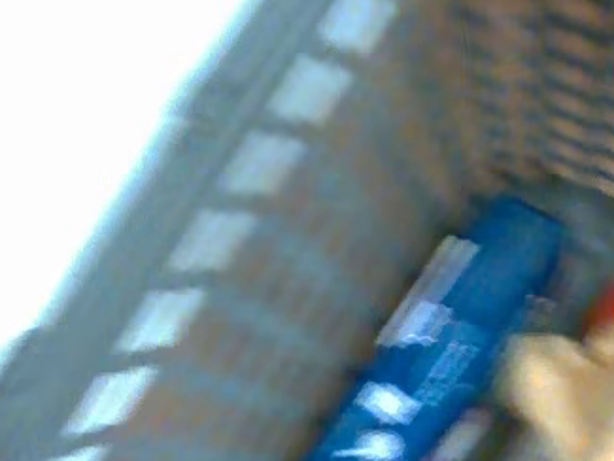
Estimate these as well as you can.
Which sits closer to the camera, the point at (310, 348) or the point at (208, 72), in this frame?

The point at (208, 72)

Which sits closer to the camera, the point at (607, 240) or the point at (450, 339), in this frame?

The point at (450, 339)

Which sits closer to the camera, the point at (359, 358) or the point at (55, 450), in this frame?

The point at (55, 450)

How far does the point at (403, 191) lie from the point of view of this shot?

34.5 centimeters

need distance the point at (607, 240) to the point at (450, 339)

14.2 centimeters

